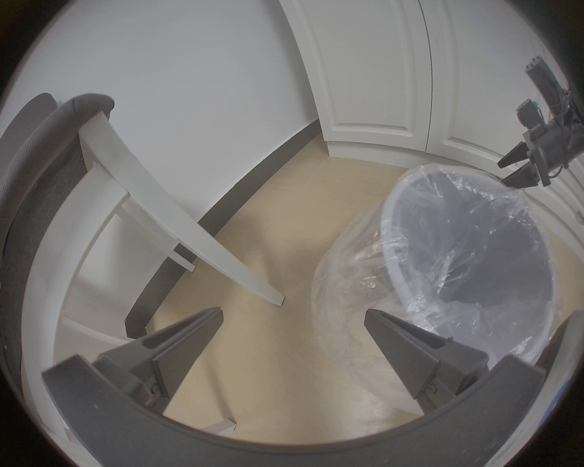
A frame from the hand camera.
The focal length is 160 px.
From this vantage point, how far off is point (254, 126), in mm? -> 564
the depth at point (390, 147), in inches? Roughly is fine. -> 18
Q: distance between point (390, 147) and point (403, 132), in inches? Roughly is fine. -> 3
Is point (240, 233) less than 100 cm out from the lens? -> yes
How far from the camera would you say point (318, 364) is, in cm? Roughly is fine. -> 25
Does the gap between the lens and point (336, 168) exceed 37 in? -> no
